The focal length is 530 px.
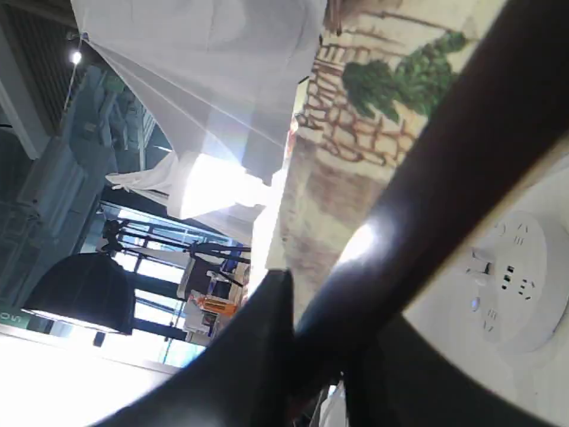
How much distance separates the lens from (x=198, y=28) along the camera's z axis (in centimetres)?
183.7

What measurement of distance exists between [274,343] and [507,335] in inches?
19.46

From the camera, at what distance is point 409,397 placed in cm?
6.8

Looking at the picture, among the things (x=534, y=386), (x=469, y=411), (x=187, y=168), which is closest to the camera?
(x=469, y=411)

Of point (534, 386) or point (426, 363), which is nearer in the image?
point (426, 363)

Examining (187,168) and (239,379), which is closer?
(239,379)

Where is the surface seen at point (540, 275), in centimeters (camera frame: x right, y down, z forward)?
(24.0, 5.8, 48.9)

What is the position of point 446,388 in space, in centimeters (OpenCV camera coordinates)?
(2.2, 2.3, 7.0)

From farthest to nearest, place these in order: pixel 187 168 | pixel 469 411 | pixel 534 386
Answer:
1. pixel 534 386
2. pixel 187 168
3. pixel 469 411

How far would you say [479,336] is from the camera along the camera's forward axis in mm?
593

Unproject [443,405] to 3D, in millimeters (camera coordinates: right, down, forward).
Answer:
(20, 24, 65)

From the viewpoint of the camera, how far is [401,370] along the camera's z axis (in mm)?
76

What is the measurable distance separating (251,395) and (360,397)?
2.5 centimetres

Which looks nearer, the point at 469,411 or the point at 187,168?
the point at 469,411

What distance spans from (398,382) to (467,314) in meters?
0.609

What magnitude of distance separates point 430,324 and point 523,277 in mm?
222

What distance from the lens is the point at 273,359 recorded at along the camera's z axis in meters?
0.083

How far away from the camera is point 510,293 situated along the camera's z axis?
21.15 inches

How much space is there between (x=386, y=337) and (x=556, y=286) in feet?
1.507

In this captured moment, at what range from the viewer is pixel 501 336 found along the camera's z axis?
0.525m

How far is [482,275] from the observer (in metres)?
0.598

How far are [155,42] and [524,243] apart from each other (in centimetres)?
169.0

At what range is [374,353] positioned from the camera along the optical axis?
8.3 cm
